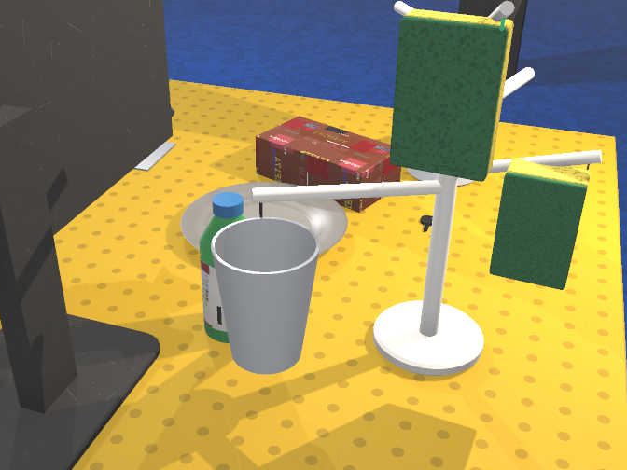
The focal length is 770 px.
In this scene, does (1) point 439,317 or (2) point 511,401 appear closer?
(2) point 511,401

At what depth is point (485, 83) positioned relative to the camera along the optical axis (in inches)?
18.73

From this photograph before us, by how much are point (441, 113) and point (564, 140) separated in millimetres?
830

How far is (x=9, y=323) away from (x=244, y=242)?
21.0 cm

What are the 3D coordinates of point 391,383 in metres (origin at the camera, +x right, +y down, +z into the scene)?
(0.075, 0.143, 0.748)

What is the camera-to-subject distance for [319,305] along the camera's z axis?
854mm

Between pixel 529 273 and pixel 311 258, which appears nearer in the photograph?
pixel 311 258

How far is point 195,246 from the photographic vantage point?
0.924m

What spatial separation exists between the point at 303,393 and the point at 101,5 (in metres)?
0.408

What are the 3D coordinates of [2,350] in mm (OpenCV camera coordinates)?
(-310, 115, 758)

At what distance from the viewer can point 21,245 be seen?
24.02 inches

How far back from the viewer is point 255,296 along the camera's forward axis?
0.622 meters

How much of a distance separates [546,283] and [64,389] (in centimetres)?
44.6

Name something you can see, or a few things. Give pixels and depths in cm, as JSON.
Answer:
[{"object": "cup", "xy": [265, 297], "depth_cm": 62.3}, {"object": "box", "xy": [324, 158], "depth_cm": 104.1}, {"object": "sponge", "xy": [449, 92], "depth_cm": 48.7}]

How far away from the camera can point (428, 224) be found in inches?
39.67

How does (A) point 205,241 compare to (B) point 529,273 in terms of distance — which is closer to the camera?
(B) point 529,273

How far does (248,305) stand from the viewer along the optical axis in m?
0.630

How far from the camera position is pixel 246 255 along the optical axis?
69.2 cm
